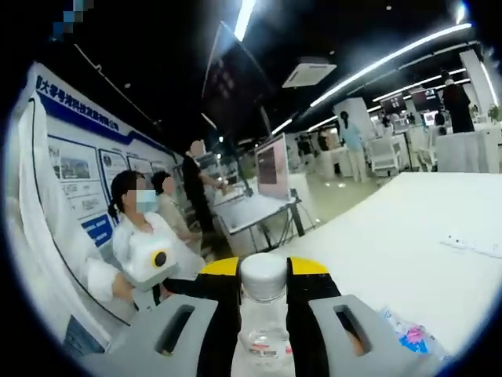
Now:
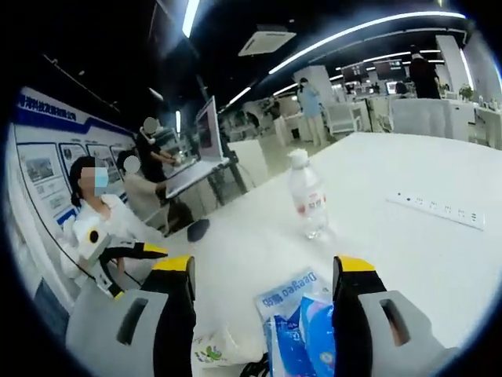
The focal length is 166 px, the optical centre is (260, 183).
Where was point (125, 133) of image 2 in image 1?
[166, 152]
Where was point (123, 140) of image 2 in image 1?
[164, 158]
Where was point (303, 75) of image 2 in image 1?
[343, 107]
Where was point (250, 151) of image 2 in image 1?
[299, 187]
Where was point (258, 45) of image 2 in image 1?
[301, 78]
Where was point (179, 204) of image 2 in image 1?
[220, 234]
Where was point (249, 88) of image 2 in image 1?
[291, 120]
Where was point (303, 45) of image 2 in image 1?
[343, 77]
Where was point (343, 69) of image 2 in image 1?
[382, 101]
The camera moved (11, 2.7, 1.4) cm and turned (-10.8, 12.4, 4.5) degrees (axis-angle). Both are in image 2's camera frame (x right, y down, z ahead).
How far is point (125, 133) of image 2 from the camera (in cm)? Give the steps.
Match in image 1: (166, 152)
Lens distortion: too large to triangulate
Depth by eye ≈ 348.3 cm
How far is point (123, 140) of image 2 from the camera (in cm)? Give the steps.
Match in image 1: (164, 158)
Lens distortion: too large to triangulate
Depth by eye ≈ 328.7 cm
